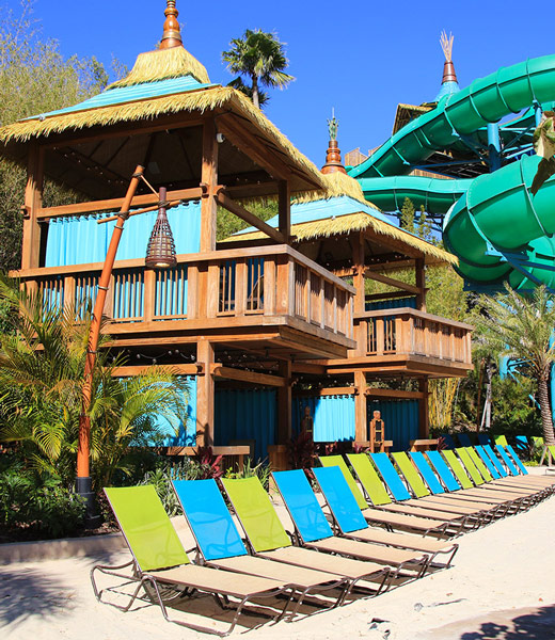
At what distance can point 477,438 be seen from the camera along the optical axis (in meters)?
22.3

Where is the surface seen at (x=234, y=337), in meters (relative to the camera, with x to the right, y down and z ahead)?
(-0.60, 0.25, 9.99)

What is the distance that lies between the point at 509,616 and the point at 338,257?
14.8 m

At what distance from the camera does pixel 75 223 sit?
11.6 metres

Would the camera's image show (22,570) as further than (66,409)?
No

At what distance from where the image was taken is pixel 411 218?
29.4 m

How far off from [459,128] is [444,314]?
918cm

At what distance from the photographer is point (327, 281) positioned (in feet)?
36.7

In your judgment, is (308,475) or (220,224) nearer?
(308,475)

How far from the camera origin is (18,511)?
7.64 m

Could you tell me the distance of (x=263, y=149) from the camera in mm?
12211

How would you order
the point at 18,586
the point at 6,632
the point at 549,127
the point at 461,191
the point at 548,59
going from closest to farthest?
the point at 549,127 < the point at 6,632 < the point at 18,586 < the point at 548,59 < the point at 461,191

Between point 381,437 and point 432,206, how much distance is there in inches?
795

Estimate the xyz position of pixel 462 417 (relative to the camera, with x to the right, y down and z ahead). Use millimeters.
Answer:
(7340, 3871, 28438)

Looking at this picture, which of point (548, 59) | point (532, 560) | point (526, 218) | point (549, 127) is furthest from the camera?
point (548, 59)

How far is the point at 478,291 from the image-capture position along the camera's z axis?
29.3 m

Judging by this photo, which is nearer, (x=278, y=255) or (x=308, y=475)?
(x=278, y=255)

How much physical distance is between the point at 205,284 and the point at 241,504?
4.44 m

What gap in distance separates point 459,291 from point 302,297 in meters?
17.5

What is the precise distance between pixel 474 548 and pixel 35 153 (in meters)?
9.15

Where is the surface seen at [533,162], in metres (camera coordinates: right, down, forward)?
(7.51, -4.63, 21.08)

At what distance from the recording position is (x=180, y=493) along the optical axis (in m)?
6.06

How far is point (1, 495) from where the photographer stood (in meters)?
7.77
